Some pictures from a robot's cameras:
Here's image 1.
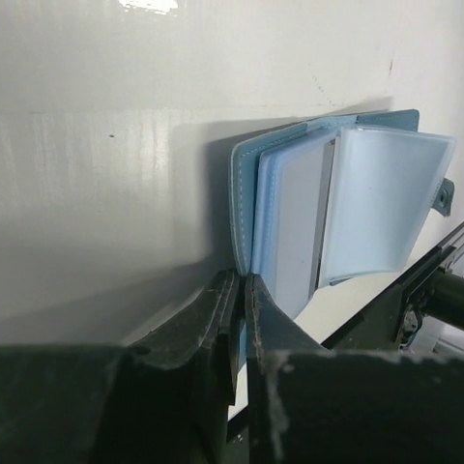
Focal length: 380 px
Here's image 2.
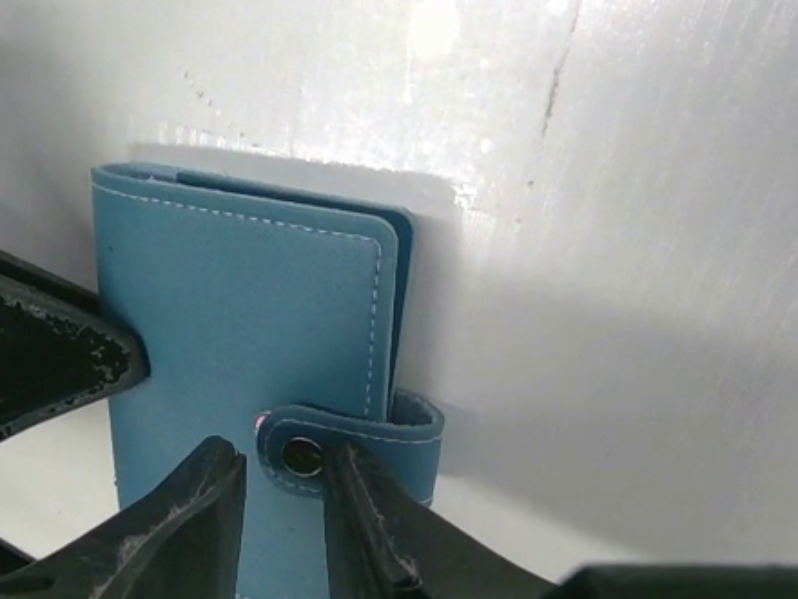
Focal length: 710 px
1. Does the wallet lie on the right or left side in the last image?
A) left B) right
A
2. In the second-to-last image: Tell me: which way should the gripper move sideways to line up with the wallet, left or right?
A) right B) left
A
